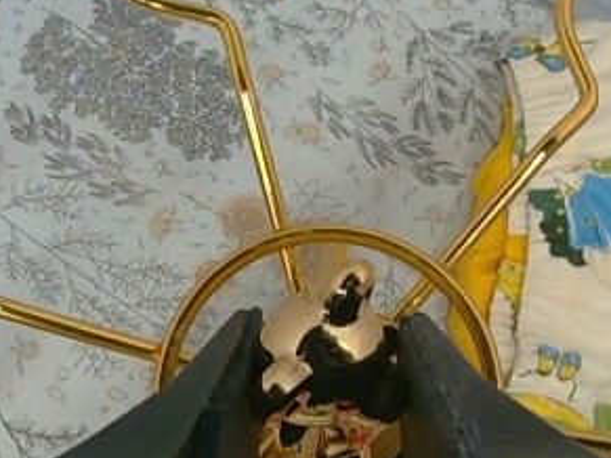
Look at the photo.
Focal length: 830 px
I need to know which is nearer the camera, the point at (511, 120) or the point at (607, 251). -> Going with the point at (607, 251).
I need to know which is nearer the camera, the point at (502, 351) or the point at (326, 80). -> Going with the point at (502, 351).
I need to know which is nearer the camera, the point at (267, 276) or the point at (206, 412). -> Going with the point at (206, 412).
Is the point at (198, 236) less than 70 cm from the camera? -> yes
